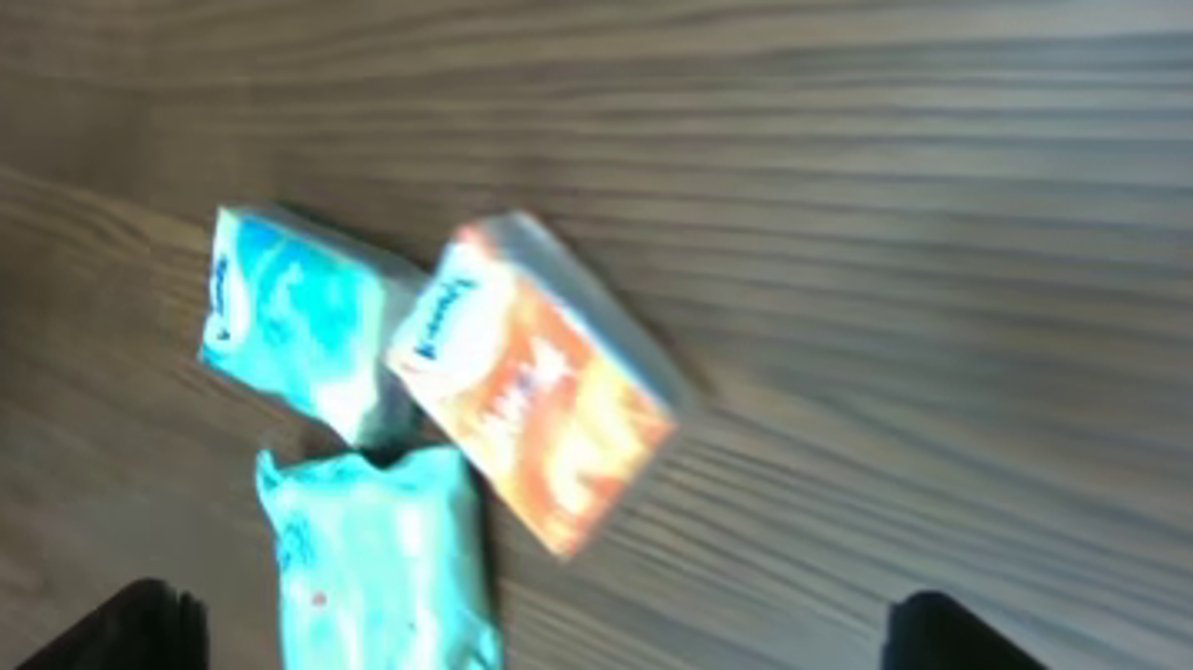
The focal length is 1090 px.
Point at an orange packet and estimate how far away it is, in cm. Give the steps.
Pixel: (521, 355)
Opposite edges: (434, 274), (634, 474)
Span in pixels = √((634 - 434)² + (474 - 274)²) = 283 px
Actual span ≈ 7.4 cm
Distance from the camera = focal length · actual span / span in pixels = 1090 · 7.4 / 283 = 28.5 cm
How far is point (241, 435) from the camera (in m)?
0.373
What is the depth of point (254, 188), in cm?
36.1
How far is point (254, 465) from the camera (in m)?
0.370
